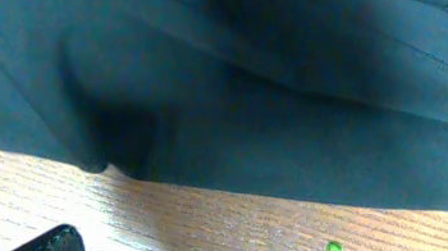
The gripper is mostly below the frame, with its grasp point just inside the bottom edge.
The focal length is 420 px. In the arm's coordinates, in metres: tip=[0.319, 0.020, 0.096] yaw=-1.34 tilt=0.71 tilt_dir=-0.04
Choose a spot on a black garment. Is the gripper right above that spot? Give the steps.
Black garment: pixel (277, 55)
Where the gripper would land: (219, 216)
Gap right in the image ≈ 0.025 m
Gap up in the image ≈ 0.079 m
Image right, in the arm's axes = (cos(yaw), sin(yaw)) = (cos(-1.34), sin(-1.34)) = (0.229, -0.973)
Image up, in the arm's axes = (-sin(yaw), cos(yaw)) = (0.973, 0.229)
Move = gap right * image right + gap up * image up = 0.025 * (0.229, -0.973) + 0.079 * (0.973, 0.229) = (0.083, -0.006) m
Target = tip + move = (0.319, 0.020) + (0.083, -0.006) = (0.402, 0.014) m
Distance to move = sqrt(0.083^2 + (-0.006)^2) = 0.083 m
Lined up (within 0.02 m)? 0.083 >= 0.02, so no
